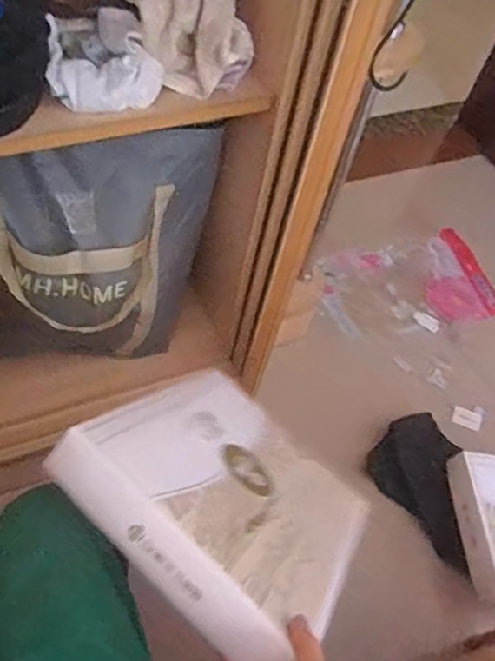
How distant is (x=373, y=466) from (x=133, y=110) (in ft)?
2.808

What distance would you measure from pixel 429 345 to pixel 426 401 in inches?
6.62

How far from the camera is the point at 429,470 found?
1153 mm

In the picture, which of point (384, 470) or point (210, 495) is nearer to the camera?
point (210, 495)

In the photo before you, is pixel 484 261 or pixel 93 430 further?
pixel 484 261

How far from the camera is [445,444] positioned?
3.812 feet

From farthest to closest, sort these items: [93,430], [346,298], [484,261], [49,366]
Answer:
[484,261] > [346,298] > [49,366] > [93,430]

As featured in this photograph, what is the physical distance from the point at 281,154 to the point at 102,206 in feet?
0.861

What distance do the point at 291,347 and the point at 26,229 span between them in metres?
0.702

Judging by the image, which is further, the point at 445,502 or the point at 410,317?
the point at 410,317

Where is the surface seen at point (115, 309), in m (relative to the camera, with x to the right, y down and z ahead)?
(-0.214, -0.033, 0.909)

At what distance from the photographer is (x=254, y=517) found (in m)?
0.557

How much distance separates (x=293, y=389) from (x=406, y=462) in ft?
0.973

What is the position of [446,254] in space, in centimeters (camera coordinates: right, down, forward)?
(52.5, -19.7, 160.3)

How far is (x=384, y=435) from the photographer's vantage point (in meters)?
1.231

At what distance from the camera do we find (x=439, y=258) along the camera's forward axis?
159.1 cm

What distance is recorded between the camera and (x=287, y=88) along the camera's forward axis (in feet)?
2.386

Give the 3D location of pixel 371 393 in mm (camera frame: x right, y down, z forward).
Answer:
(280, 147, 1328)

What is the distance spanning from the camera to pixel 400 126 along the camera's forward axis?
2.132m

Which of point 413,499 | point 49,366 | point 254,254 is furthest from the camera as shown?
point 413,499

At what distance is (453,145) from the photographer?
2.187 metres

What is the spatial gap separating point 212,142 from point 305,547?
56.9 centimetres

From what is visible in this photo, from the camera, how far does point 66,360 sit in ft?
3.439
